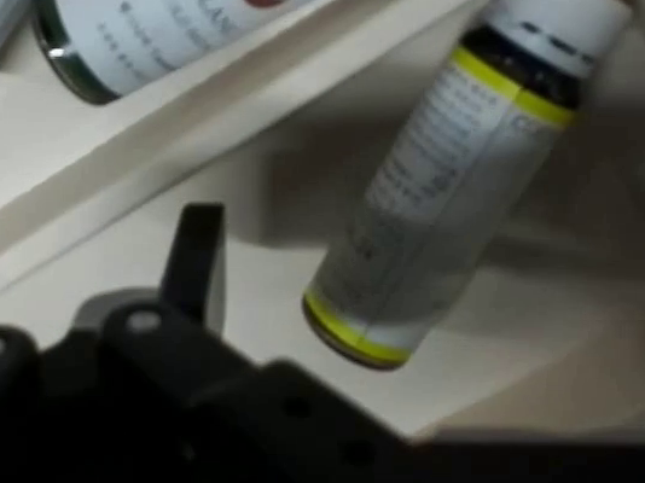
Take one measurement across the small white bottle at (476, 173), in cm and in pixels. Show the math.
Physical size: about 2.3 cm
Edges: (403, 128), (516, 199)
Size in pixels = sqrt((516 - 403)^2 + (199 - 128)^2) = 133 px
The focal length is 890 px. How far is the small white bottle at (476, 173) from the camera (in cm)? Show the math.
Depth = focal length * physical size / size in pixels = 890 * 2.3 / 133 = 15.4 cm
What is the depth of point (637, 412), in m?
0.17
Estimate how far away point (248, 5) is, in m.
0.14
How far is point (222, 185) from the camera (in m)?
0.18
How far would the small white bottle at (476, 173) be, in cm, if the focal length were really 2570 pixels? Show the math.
Depth = focal length * physical size / size in pixels = 2570 * 2.3 / 133 = 44.4 cm
